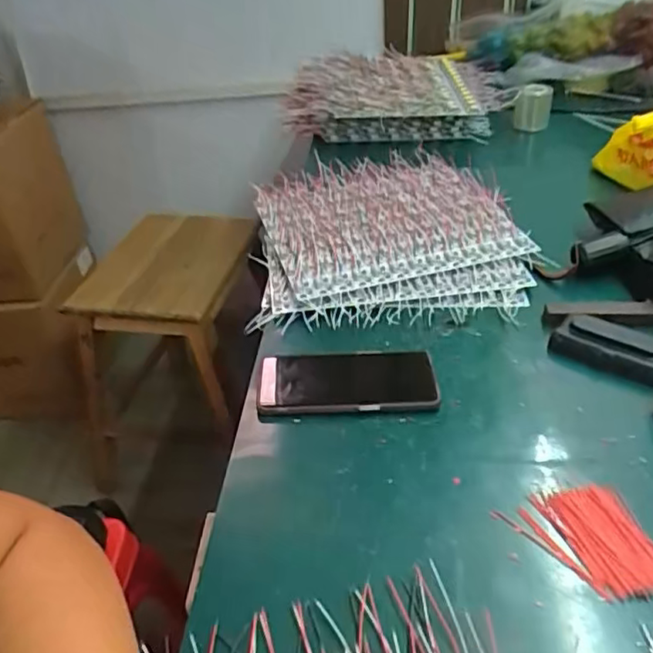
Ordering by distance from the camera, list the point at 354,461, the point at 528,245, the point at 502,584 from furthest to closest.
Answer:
the point at 528,245 → the point at 354,461 → the point at 502,584

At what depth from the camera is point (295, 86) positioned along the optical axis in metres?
1.17

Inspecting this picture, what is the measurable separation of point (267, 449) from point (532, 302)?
32.6cm

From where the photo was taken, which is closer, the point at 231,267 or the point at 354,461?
the point at 354,461

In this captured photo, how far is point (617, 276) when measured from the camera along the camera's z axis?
643 mm

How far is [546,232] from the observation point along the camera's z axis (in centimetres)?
108.5

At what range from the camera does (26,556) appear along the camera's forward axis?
316mm

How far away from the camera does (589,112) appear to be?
1.04 m

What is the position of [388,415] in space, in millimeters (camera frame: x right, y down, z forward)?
(55, 78, 538)

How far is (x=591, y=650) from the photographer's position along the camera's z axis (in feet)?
1.24

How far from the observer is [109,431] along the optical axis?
49.45 inches

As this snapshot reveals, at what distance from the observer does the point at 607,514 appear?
44.4 centimetres

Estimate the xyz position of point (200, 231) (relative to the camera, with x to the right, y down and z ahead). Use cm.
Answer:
(-24.8, -18.7, 120.1)

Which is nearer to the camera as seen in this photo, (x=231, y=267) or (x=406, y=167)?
(x=406, y=167)

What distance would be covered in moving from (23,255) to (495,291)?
1022 mm

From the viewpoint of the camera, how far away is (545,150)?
3.440 feet

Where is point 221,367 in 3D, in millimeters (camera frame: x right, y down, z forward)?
(-211, 83, 1224)

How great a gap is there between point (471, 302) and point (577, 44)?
67.4cm

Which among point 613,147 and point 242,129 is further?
point 242,129

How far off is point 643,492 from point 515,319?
221 millimetres

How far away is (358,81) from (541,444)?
0.74 metres

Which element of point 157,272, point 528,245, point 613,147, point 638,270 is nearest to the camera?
point 638,270

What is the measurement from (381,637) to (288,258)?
0.43 metres
